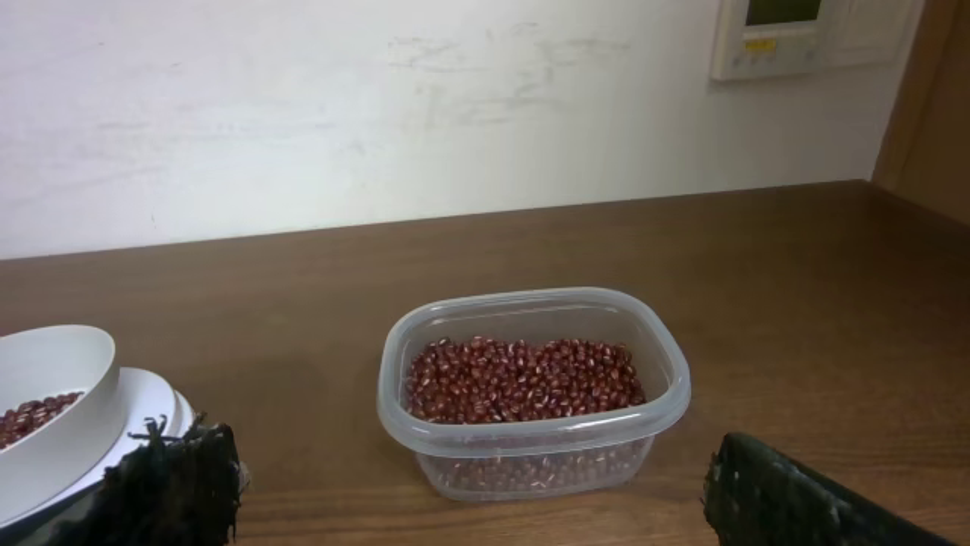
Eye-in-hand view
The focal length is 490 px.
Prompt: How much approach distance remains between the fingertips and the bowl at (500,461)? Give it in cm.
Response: 10.9cm

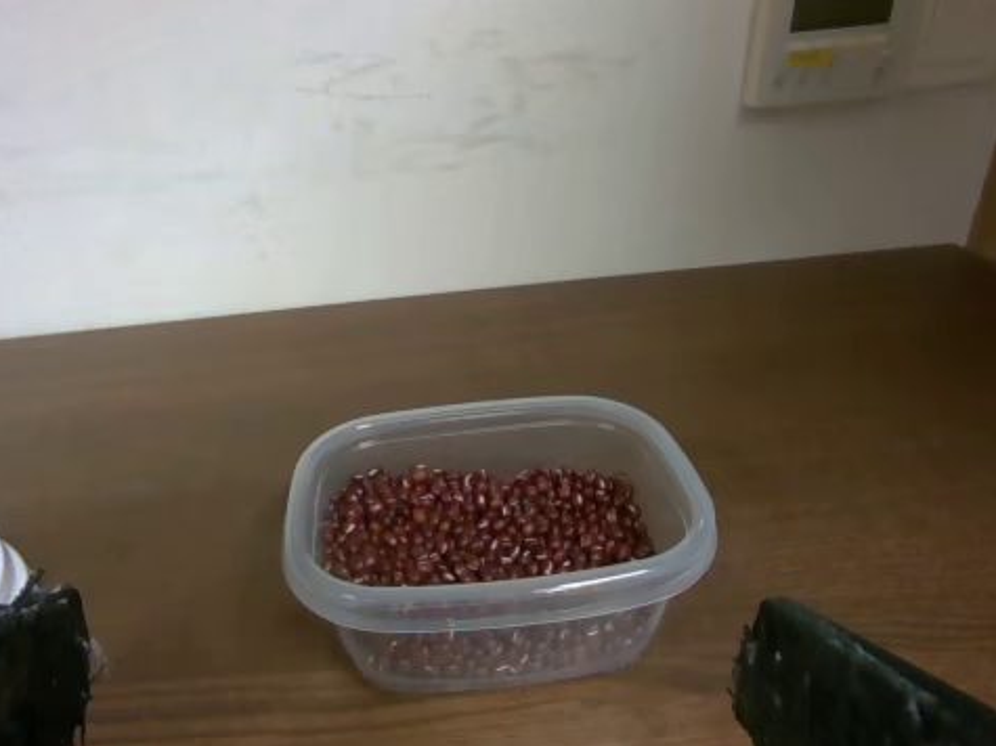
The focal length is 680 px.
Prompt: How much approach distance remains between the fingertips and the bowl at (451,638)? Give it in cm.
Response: 10.8cm

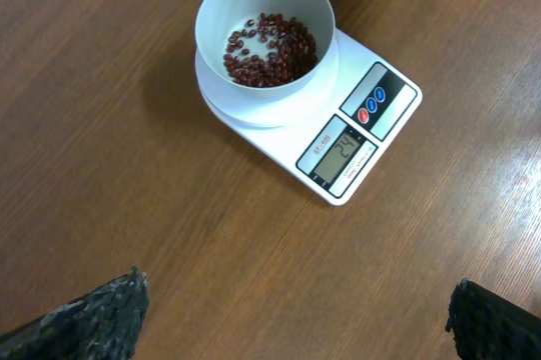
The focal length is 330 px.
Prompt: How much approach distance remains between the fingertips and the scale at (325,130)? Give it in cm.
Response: 24.3cm

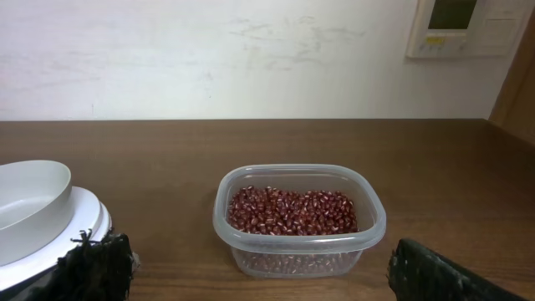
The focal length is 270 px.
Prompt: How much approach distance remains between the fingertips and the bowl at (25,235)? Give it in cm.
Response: 10.6cm

